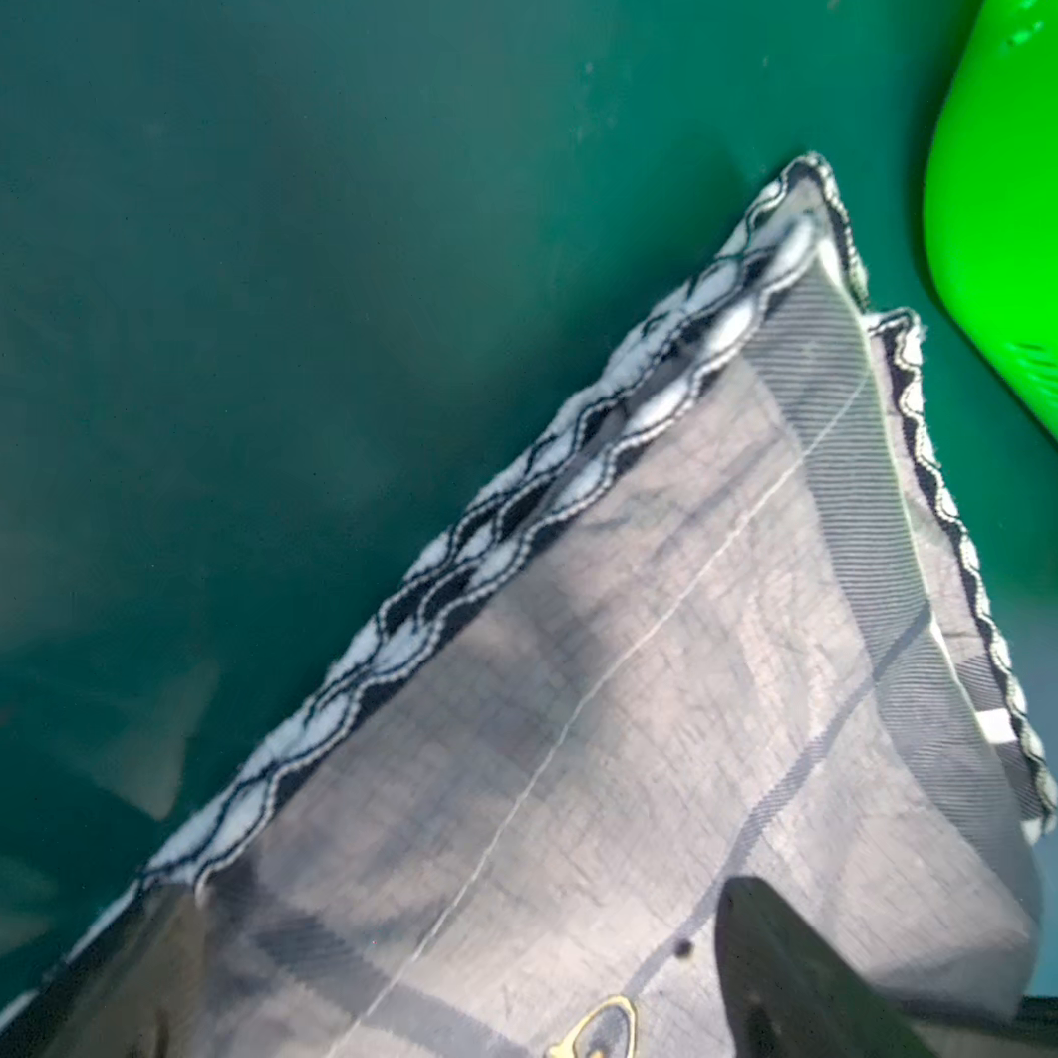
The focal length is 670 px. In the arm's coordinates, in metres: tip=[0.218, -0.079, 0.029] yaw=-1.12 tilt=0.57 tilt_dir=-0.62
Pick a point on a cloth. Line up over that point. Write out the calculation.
Cloth: at (602, 689)
Going straight down, the gripper lands at: (433, 811)
Error right in the picture ≈ 0.032 m
Error up in the picture ≈ 0.011 m
Picture right, in the arm's axes = (cos(yaw), sin(yaw)) = (cos(-1.12), sin(-1.12)) = (0.436, -0.900)
Picture up, in the arm's axes = (-sin(yaw), cos(yaw)) = (0.900, 0.436)
Move = error right × picture right + error up × picture up = 0.032 × (0.436, -0.900) + 0.011 × (0.900, 0.436) = (0.024, -0.024) m
New position = tip + move = (0.218, -0.079) + (0.024, -0.024) = (0.242, -0.103) m
Distance to move = √(0.024² + (-0.024)²) = 0.034 m
Lined up before moving (within 0.02 m)? 0.034 ≥ 0.02, so no
